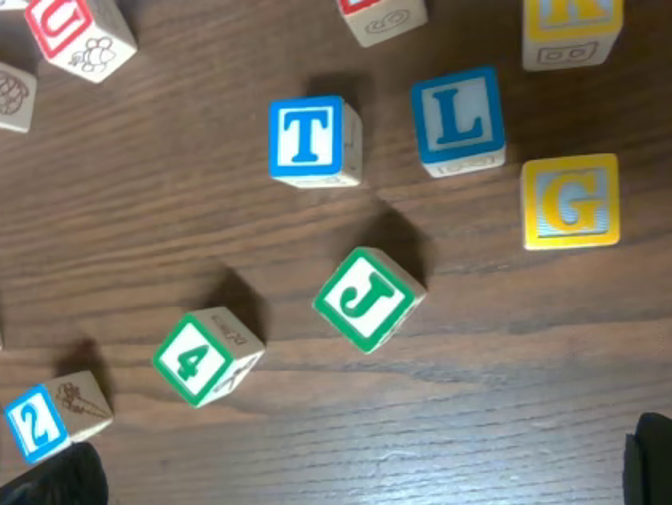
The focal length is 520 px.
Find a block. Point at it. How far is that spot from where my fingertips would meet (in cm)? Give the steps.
Where the fingertips would meet: pixel (351, 475), depth ≈ 9.5 cm
Block: pixel (369, 296), depth ≈ 19.4 cm
Ahead = object depth − fingertip depth = 19.4 − 9.5 = 9.9 cm
Right of the fingertips ≈ 0.7 cm
Down from the fingertips ≈ -3.1 cm
Total distance = √(ahead² + right² + down²) = √(9.9² + 0.7² + (-3.1)²) = 10.4 cm
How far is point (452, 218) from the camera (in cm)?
21.4
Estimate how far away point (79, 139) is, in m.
0.265
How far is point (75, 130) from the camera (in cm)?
26.6
